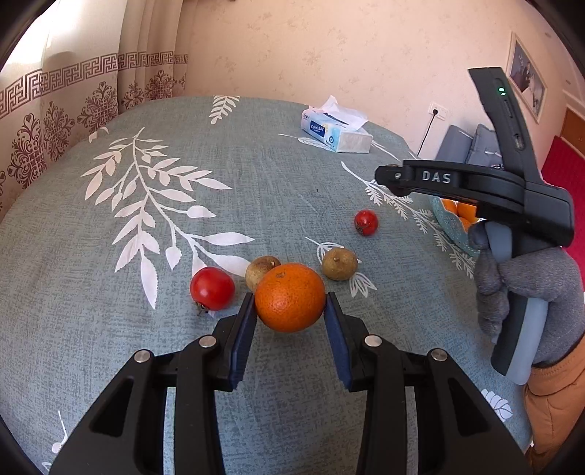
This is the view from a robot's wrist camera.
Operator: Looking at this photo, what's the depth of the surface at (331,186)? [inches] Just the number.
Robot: 11.4
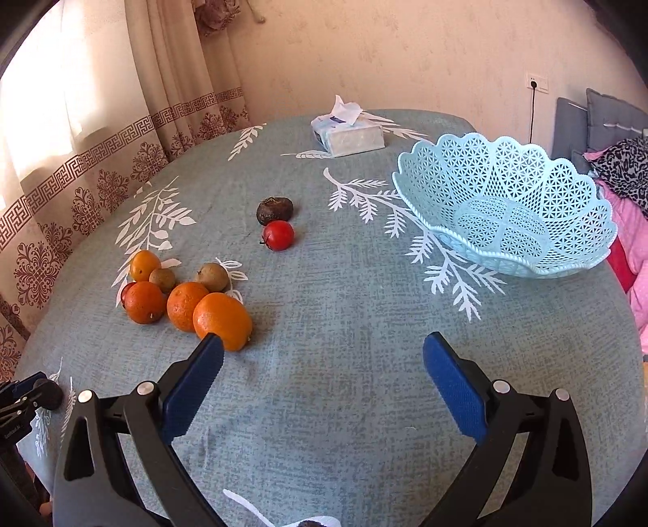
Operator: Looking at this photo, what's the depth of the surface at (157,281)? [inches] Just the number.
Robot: 7.9
